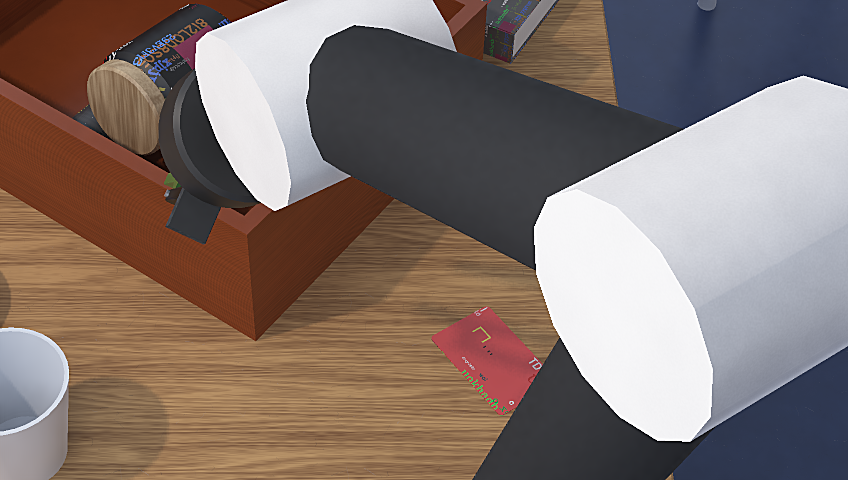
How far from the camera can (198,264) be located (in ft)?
3.62

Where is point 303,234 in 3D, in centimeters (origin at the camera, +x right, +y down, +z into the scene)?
(-8.8, -0.4, 111.3)

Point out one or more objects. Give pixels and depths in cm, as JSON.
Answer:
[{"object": "card", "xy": [490, 358], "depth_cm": 112.4}]

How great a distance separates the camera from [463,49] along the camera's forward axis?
1206 mm

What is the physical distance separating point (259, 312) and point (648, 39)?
133.4 cm

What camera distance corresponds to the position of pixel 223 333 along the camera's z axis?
1132mm

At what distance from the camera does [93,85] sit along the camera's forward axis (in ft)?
3.78

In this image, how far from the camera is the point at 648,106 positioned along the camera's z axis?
2.22 metres

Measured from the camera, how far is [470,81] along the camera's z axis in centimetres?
58.7

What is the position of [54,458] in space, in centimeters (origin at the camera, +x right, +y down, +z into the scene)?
(-24.9, 14.7, 103.1)

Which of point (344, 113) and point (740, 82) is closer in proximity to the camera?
point (344, 113)

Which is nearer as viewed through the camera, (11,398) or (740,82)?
(11,398)

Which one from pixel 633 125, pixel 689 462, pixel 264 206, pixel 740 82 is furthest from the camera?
pixel 740 82

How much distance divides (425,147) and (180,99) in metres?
0.27

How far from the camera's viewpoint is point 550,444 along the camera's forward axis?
23.27 inches

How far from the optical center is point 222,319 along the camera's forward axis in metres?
1.14

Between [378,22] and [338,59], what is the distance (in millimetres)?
38

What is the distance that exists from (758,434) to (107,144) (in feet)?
3.39
